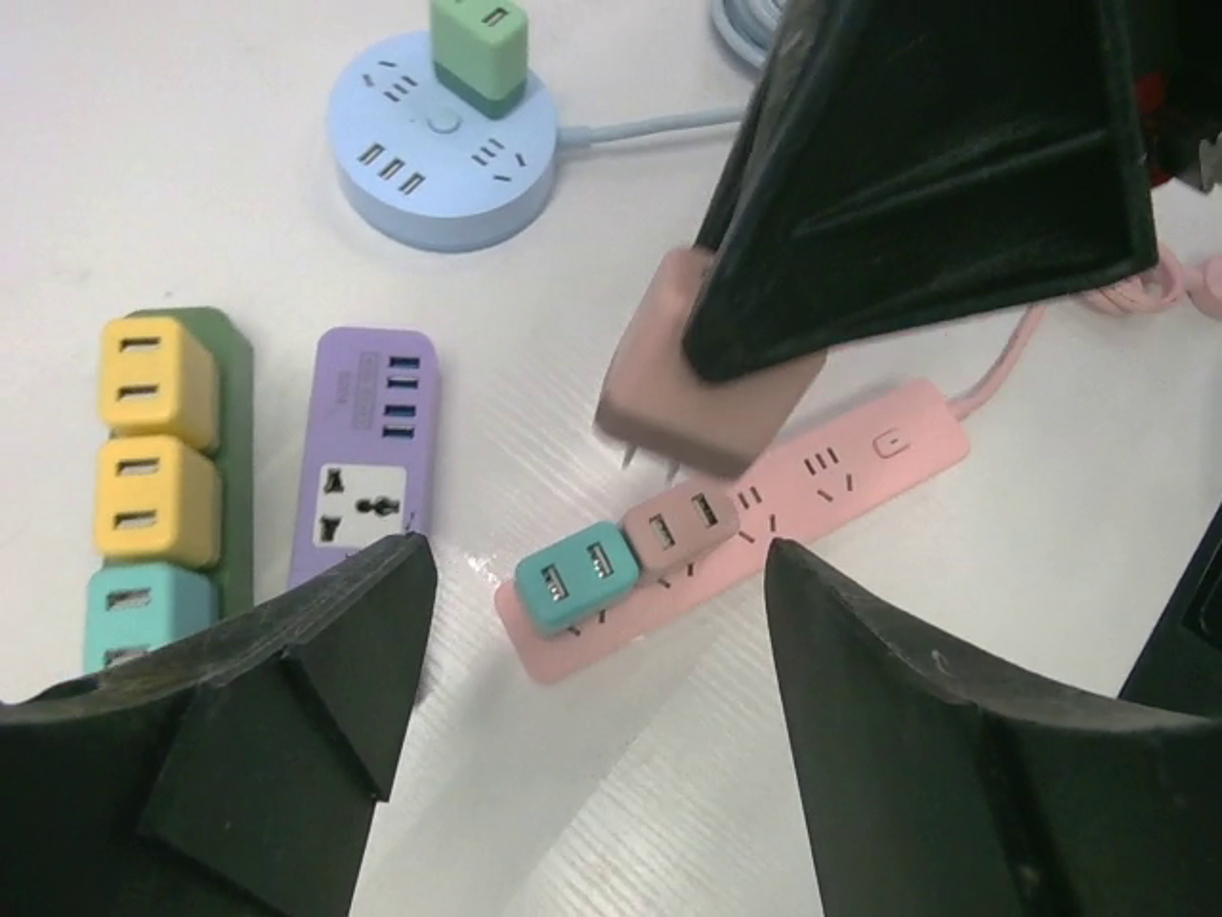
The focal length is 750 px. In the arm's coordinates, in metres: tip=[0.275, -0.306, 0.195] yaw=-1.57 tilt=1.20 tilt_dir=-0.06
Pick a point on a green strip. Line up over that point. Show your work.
Green strip: pixel (235, 539)
Where the gripper would land: (559, 609)
Error right in the image: about -0.126 m
Error up in the image: about 0.029 m
Image right, in the arm's axes = (cos(yaw), sin(yaw)) = (cos(-1.57), sin(-1.57)) = (0.001, -1.000)
Image up, in the arm's axes = (-sin(yaw), cos(yaw)) = (1.000, 0.001)
Move = error right * image right + error up * image up = -0.126 * (0.001, -1.000) + 0.029 * (1.000, 0.001) = (0.029, 0.126) m
New position = tip + move = (0.275, -0.306) + (0.029, 0.126) = (0.304, -0.180) m
Length of the move = sqrt(0.029^2 + 0.126^2) = 0.129 m
Lined up already (within 0.02 m)? 0.129 >= 0.02, so no
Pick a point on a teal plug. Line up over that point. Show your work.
Teal plug: pixel (146, 606)
Where the gripper would land: (559, 609)
Error right in the image: about -0.131 m
Error up in the image: about -0.004 m
Image right, in the arm's axes = (cos(yaw), sin(yaw)) = (cos(-1.57), sin(-1.57)) = (0.001, -1.000)
Image up, in the arm's axes = (-sin(yaw), cos(yaw)) = (1.000, 0.001)
Move = error right * image right + error up * image up = -0.131 * (0.001, -1.000) + (-0.004) * (1.000, 0.001) = (-0.004, 0.131) m
New position = tip + move = (0.275, -0.306) + (-0.004, 0.131) = (0.271, -0.175) m
Length of the move = sqrt((-0.004)^2 + 0.131^2) = 0.131 m
Lined up already (within 0.02 m)? 0.131 >= 0.02, so no
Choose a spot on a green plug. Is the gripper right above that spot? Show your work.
Green plug: pixel (478, 33)
Where the gripper would land: (559, 609)
Error right in the image: about -0.044 m
Error up in the image: about 0.239 m
Image right, in the arm's axes = (cos(yaw), sin(yaw)) = (cos(-1.57), sin(-1.57)) = (0.001, -1.000)
Image up, in the arm's axes = (-sin(yaw), cos(yaw)) = (1.000, 0.001)
Move = error right * image right + error up * image up = -0.044 * (0.001, -1.000) + 0.239 * (1.000, 0.001) = (0.239, 0.044) m
New position = tip + move = (0.275, -0.306) + (0.239, 0.044) = (0.514, -0.262) m
Length of the move = sqrt(0.239^2 + 0.044^2) = 0.243 m
Lined up (within 0.02 m)? 0.243 >= 0.02, so no
